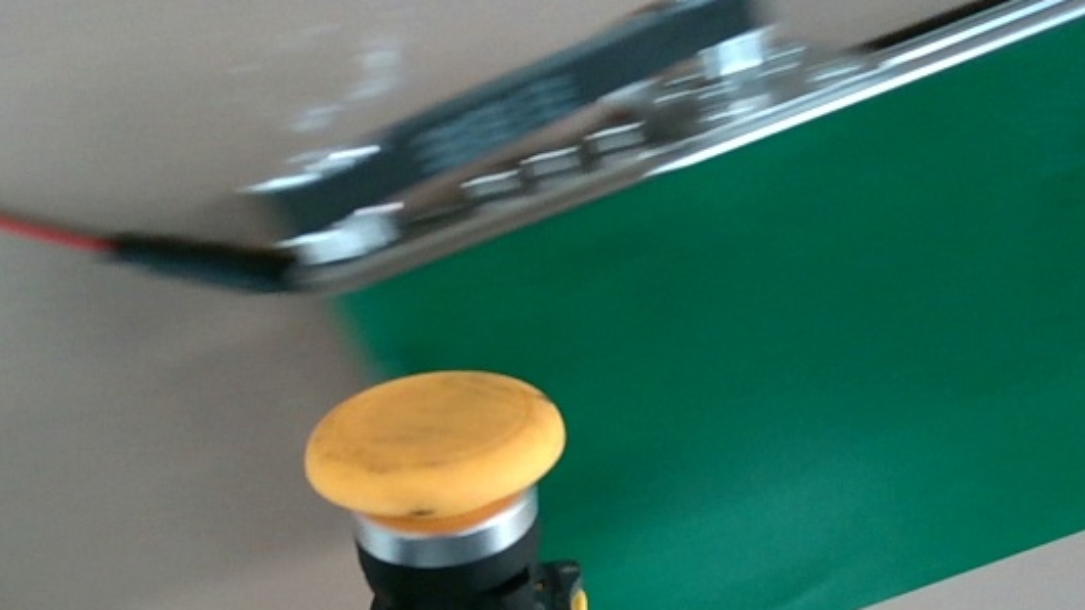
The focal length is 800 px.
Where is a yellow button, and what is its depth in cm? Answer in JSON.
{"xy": [428, 449], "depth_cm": 11.1}
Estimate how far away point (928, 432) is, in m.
0.21
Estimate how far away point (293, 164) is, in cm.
22.6
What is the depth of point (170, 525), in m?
0.28
